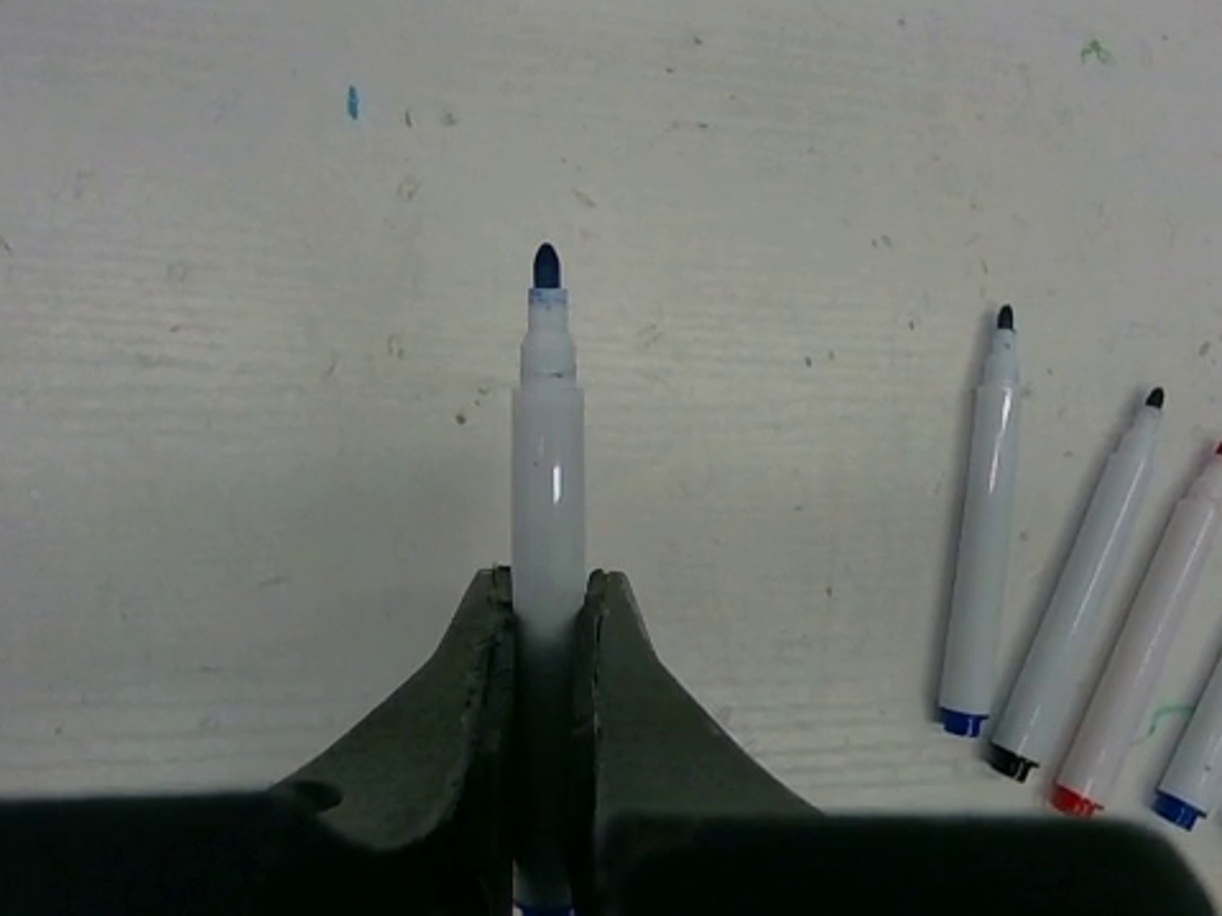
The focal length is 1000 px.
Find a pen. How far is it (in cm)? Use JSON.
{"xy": [991, 458], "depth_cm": 20.6}
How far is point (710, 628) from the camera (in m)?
0.198
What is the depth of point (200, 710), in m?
0.182
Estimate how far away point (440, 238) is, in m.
0.192
